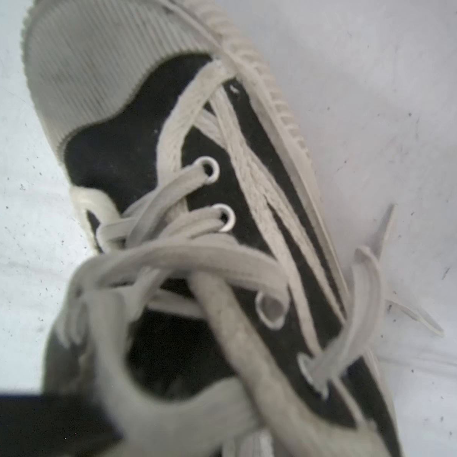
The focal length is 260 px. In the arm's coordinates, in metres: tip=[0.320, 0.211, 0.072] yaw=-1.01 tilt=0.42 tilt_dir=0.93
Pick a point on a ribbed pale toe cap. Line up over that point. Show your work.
Ribbed pale toe cap: at (76, 67)
Going straight down, the gripper lands at: (270, 312)
Gap right in the image: about -0.061 m
Gap up in the image: about 0.102 m
Image right, in the arm's axes = (cos(yaw), sin(yaw)) = (cos(-1.01), sin(-1.01)) = (0.532, -0.847)
Image up, in the arm's axes = (-sin(yaw), cos(yaw)) = (0.847, 0.532)
Move = gap right * image right + gap up * image up = -0.061 * (0.532, -0.847) + 0.102 * (0.847, 0.532) = (0.054, 0.106) m
Target = tip + move = (0.320, 0.211) + (0.054, 0.106) = (0.374, 0.317) m
Distance to move = sqrt(0.054^2 + 0.106^2) = 0.119 m
Lined up to begin with (within 0.02 m)? 0.119 >= 0.02, so no
